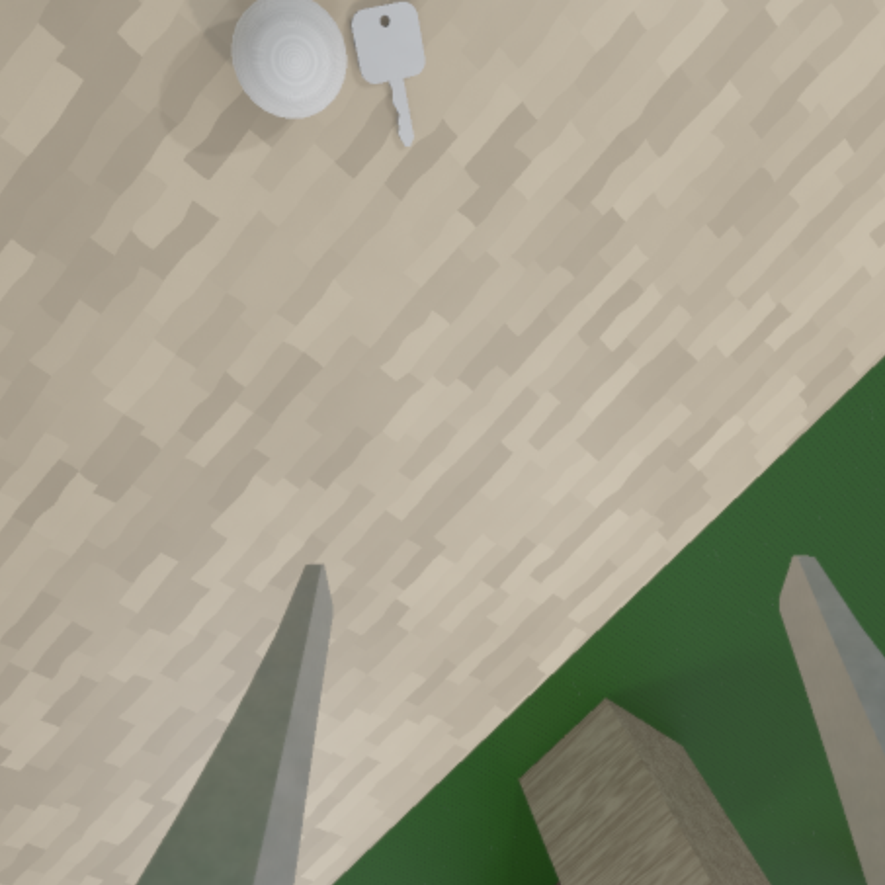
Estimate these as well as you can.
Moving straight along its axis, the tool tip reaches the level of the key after 25.7 cm.
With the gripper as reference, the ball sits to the left.
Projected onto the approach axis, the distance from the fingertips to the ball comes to 21.2 cm.
